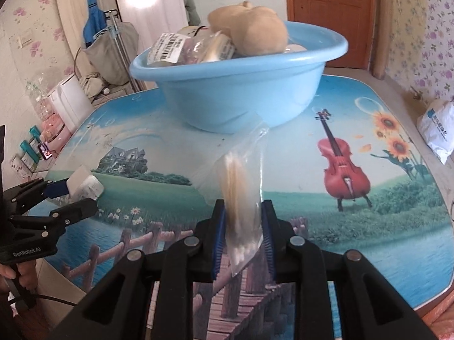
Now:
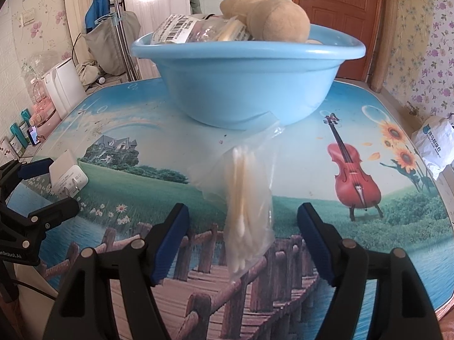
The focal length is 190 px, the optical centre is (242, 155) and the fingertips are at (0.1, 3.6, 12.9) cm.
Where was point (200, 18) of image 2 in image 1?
[190, 33]
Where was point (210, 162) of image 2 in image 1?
[207, 168]
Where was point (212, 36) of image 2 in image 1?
[201, 52]
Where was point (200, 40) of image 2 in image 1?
[191, 57]
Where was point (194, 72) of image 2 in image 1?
[187, 88]
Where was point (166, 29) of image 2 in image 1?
[160, 49]
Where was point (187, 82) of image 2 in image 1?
[182, 95]
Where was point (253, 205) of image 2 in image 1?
[244, 204]
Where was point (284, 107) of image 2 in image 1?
[274, 109]
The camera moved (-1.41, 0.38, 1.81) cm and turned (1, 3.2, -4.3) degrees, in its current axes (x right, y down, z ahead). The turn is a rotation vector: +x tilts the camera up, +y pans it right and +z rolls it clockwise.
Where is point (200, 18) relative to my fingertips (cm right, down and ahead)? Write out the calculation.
Same point in image 1: (190, 33)
Lens distortion: too large to triangulate
Depth ≈ 16.6 cm
Right of the camera ≈ -4.7 cm
Down from the camera ≈ -15.2 cm
Offset = (right, down, depth) - fingertips = (-4.7, -15.2, 16.6) - (0.1, 3.6, 12.9) = (-4.8, -18.8, 3.7) cm
Would the fingertips close on that exact spot? no
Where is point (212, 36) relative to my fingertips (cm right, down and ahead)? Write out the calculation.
Same point in image 1: (201, 52)
Lens distortion: too large to triangulate
Depth ≈ 13.4 cm
Right of the camera ≈ -2.5 cm
Down from the camera ≈ -9.9 cm
Offset = (right, down, depth) - fingertips = (-2.5, -9.9, 13.4) - (0.1, 3.6, 12.9) = (-2.6, -13.5, 0.5) cm
Would the fingertips close on that exact spot? no
